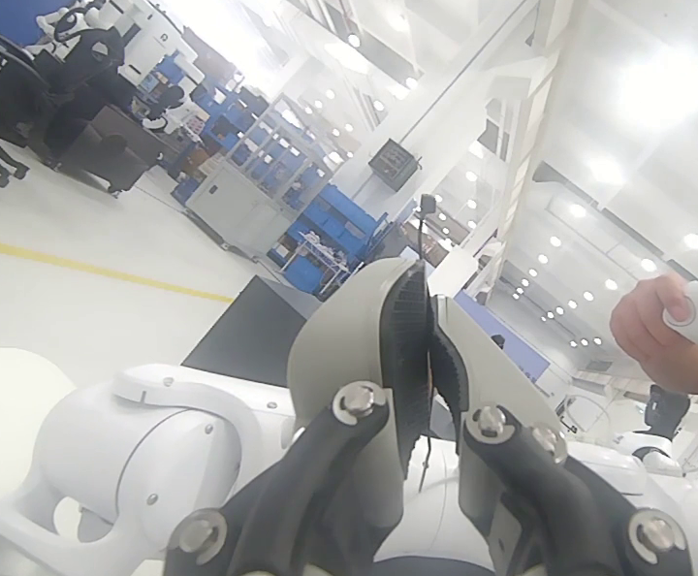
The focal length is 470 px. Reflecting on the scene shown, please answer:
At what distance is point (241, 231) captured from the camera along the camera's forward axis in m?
5.778

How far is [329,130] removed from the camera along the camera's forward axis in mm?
6893

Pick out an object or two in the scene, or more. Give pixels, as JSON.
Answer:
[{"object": "thin black zip tie", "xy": [428, 204]}]

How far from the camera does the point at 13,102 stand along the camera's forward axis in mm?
3266

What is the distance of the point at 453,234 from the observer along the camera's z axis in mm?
6991

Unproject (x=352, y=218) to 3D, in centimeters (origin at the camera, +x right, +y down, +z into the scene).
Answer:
(5.1, -84.9, 582.1)

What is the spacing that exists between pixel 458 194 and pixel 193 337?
4.890 m

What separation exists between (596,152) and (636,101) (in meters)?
1.009

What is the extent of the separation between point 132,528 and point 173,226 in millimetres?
5124

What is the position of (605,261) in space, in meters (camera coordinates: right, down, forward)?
(3.818, -0.417, 6.435)

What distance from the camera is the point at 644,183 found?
5.045 m

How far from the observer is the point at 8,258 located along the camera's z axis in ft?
8.051

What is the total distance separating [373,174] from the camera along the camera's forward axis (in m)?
5.822

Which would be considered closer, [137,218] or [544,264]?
[137,218]

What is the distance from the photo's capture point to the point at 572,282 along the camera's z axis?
663.2cm

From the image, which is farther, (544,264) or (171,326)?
(544,264)

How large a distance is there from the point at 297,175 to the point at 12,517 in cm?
573.0

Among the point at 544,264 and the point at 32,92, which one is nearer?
the point at 32,92
